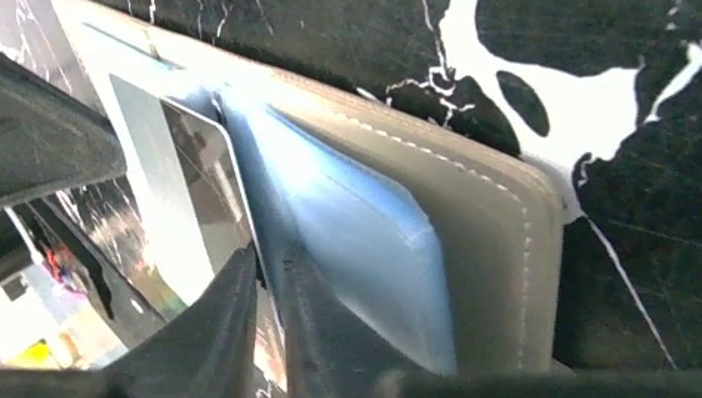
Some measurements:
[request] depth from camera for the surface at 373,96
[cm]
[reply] 10.7 cm or so.
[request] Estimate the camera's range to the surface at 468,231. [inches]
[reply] 3.9 in, roughly.
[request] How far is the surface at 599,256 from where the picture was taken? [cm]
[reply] Its depth is about 9.3 cm.
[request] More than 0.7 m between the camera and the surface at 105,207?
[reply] No.
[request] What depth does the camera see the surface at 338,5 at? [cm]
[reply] Roughly 10.0 cm.
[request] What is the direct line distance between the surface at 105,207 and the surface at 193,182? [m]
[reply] Approximately 0.145 m.
